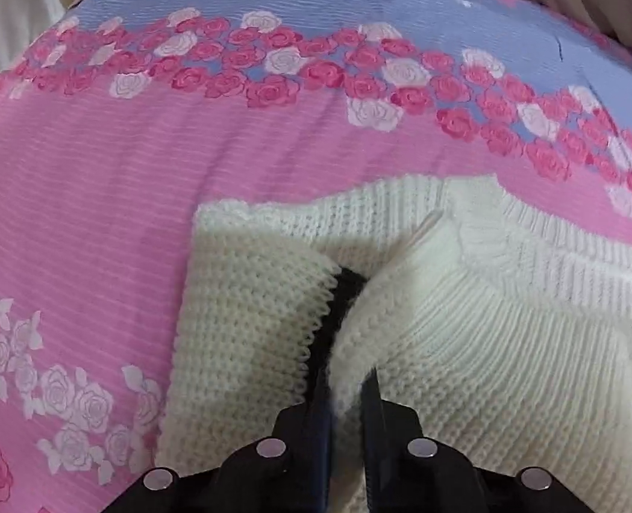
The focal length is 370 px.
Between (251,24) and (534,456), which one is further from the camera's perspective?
(251,24)

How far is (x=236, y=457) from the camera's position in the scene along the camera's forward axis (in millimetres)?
73

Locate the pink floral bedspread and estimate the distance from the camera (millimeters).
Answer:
(65, 227), 192 millimeters

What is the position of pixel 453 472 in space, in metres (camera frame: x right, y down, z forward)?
(0.029, 0.046, 0.065)

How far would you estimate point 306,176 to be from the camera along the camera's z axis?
202mm

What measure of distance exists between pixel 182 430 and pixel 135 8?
16.91 inches

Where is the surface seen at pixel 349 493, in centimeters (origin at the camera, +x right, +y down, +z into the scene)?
(0.9, 7.3, 9.8)

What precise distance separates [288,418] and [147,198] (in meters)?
0.16

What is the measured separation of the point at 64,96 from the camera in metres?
0.25

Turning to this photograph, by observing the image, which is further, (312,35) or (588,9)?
(588,9)

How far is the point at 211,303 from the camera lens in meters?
0.14

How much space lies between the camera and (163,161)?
0.688ft

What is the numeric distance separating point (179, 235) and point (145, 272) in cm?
2.7

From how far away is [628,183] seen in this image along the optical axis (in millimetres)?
208

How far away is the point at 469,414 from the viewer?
0.12m

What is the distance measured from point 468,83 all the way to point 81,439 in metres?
0.34

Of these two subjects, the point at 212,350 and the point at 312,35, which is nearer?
the point at 212,350

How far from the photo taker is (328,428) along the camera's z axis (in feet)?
0.29

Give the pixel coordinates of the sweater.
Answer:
(499,371)
